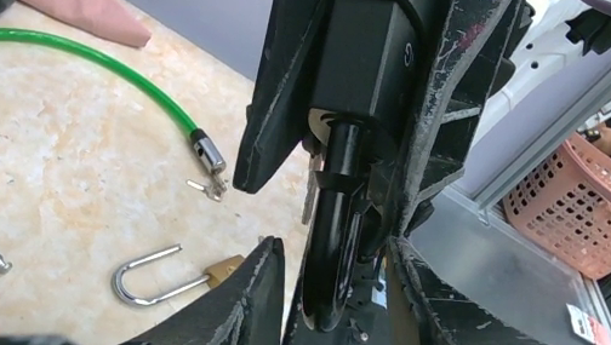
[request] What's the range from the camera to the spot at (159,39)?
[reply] 73.5 cm.
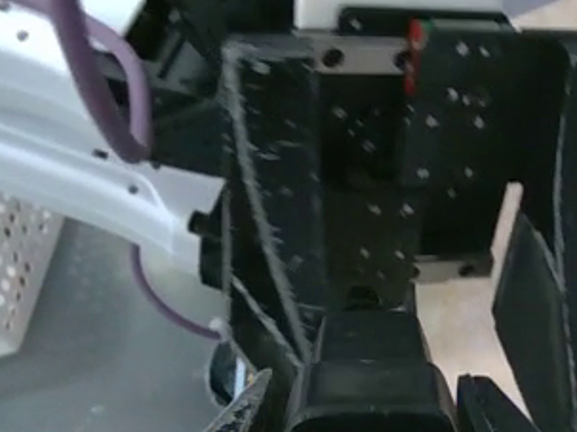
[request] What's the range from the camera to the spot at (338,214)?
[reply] 22.3 cm.
